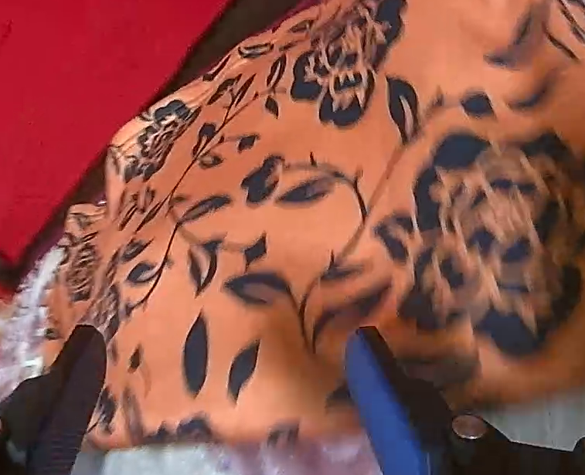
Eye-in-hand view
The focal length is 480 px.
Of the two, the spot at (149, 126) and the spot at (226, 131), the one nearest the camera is the spot at (226, 131).
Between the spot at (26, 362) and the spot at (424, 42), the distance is 0.534 m.
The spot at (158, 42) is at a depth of 0.476 m.
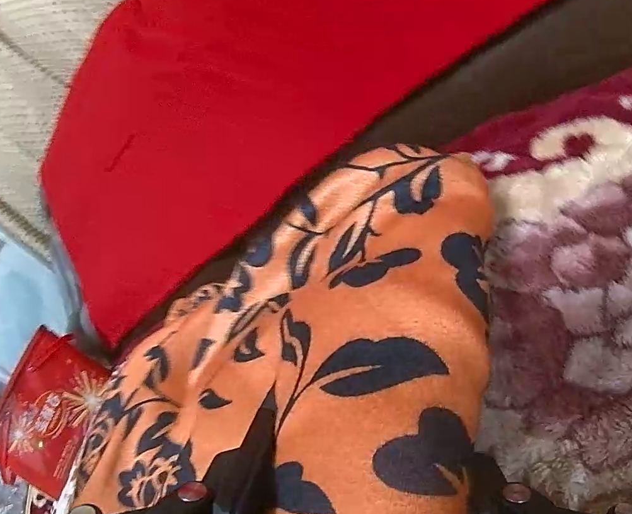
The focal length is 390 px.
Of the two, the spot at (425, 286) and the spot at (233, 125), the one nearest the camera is the spot at (425, 286).
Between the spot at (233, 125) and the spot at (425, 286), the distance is 0.400 m.
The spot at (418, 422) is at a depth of 0.081 m.
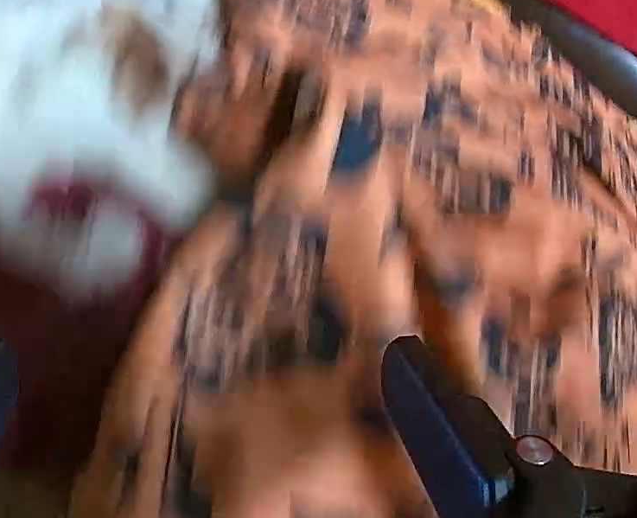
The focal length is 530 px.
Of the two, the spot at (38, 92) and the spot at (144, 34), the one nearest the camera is the spot at (38, 92).
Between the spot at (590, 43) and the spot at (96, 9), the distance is 0.602 m.
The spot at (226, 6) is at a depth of 0.265 m.
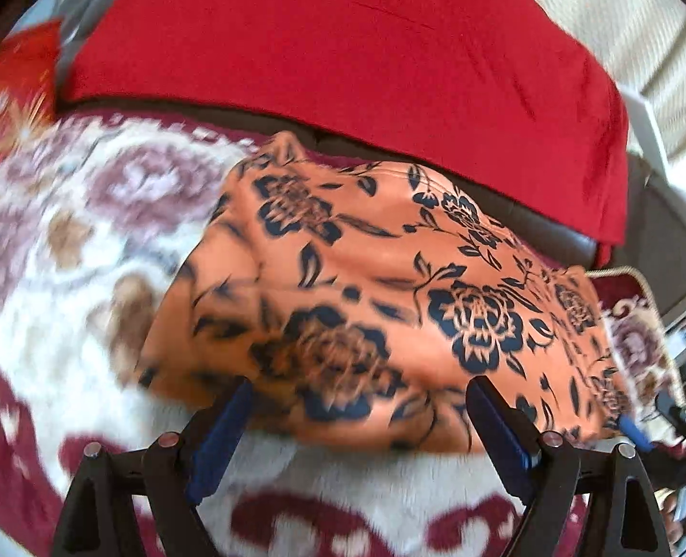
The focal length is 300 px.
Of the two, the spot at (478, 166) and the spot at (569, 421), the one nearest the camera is the spot at (569, 421).
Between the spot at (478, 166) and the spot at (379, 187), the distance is 0.249 m.
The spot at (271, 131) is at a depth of 0.368 m.
